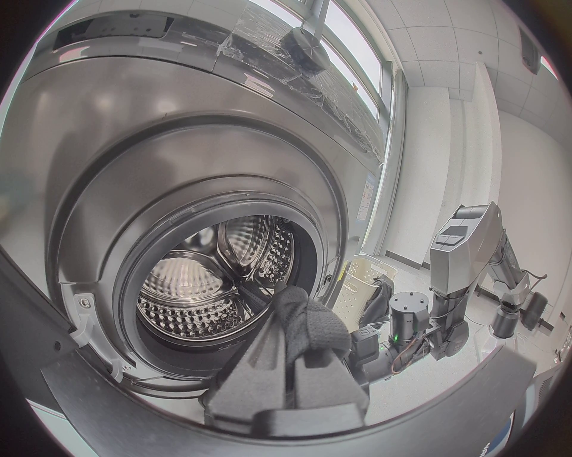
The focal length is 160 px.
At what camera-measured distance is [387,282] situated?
578mm

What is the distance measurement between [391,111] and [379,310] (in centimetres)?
241.0

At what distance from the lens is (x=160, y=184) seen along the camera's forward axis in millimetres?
94

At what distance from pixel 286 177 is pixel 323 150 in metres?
0.064

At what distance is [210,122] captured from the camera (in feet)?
0.322

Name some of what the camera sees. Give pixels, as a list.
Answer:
- cloth (309,324)

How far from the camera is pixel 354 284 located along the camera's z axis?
0.607 m

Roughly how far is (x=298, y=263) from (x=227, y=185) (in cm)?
24.0

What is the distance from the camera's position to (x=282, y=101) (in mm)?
123

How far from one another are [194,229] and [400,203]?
2.476 meters

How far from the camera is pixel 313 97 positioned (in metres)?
0.137

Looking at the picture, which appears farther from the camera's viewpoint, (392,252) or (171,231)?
(392,252)

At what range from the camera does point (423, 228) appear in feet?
5.602

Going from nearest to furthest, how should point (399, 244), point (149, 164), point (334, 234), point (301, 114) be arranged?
point (149, 164) → point (301, 114) → point (334, 234) → point (399, 244)

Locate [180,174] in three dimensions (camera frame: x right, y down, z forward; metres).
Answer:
(-0.081, -0.042, 0.102)

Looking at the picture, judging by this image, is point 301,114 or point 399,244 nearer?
point 301,114

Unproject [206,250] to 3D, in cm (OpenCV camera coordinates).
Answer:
(-22.8, 6.3, 42.0)

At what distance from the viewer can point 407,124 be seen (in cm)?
159.7
